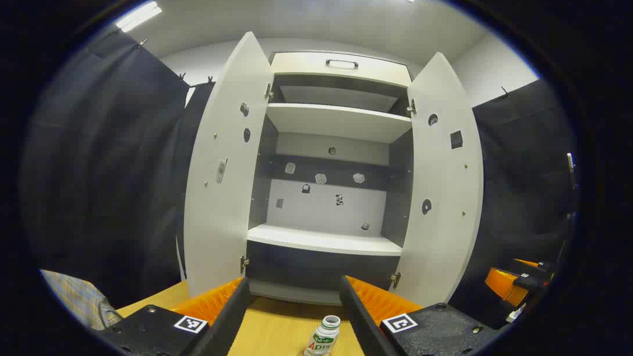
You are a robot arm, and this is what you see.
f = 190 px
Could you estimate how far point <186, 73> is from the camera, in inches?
I'd estimate 37.0 inches.
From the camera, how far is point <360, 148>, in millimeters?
I'd say 344 millimeters.
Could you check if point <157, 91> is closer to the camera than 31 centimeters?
nope
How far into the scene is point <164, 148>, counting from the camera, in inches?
29.8 inches or so.
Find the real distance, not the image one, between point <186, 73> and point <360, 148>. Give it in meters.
My estimate is 1.488 meters.
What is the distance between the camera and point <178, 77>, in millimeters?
That's 801 millimeters.
